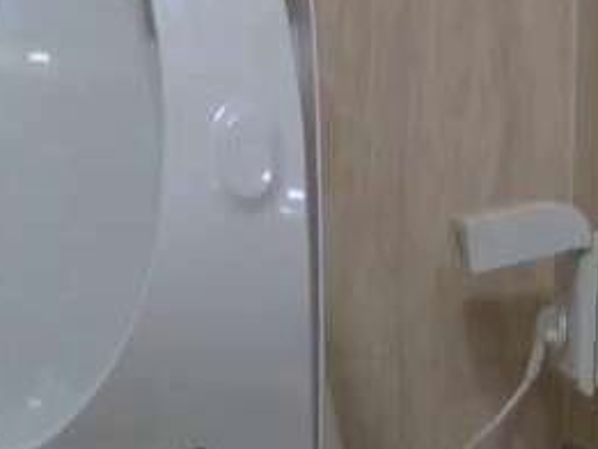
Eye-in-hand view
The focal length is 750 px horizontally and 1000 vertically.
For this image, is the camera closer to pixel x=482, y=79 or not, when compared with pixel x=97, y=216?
No

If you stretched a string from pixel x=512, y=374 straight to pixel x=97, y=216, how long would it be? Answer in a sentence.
I get 45.9cm.

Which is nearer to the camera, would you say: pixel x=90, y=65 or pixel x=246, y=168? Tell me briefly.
Pixel x=246, y=168, by the look of it.

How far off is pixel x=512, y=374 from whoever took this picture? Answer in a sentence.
I'd say 74.7cm.

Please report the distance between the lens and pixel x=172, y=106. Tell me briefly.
Looks like 41.6cm.

